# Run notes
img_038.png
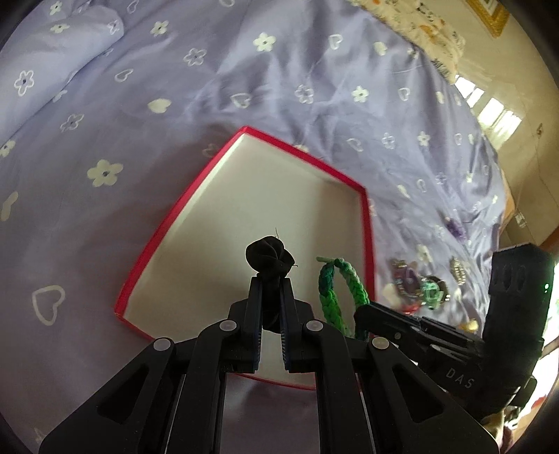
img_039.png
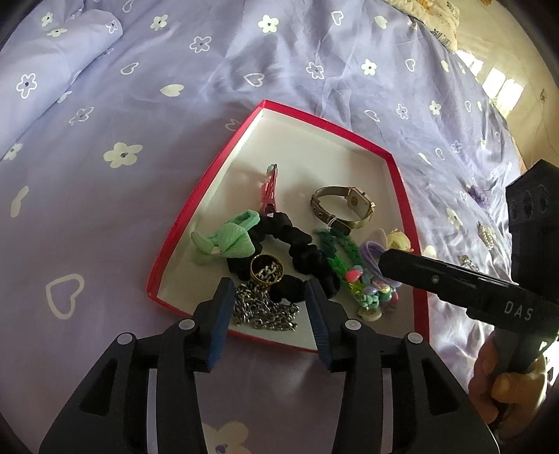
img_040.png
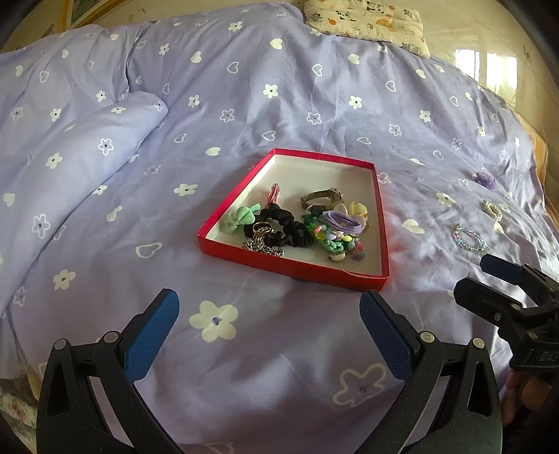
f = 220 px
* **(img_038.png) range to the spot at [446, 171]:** 47.9 centimetres
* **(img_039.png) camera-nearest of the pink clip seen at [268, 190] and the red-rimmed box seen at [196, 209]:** the red-rimmed box
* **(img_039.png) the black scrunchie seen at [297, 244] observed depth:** 15.5 centimetres
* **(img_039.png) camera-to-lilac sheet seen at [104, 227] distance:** 13.4 centimetres
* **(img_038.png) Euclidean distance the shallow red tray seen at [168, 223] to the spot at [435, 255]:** 44.0 centimetres
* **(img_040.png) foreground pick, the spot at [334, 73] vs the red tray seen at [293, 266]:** the red tray seen at [293, 266]
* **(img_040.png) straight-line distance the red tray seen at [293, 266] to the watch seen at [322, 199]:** 16.3 centimetres
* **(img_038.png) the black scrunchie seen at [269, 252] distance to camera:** 12.5 centimetres
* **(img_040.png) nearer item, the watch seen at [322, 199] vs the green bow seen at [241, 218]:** the green bow
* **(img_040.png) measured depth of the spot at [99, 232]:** 27.1 centimetres
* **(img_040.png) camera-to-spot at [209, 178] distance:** 38.5 centimetres
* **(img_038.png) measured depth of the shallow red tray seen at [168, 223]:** 16.6 centimetres
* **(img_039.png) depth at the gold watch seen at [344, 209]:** 21.8 centimetres
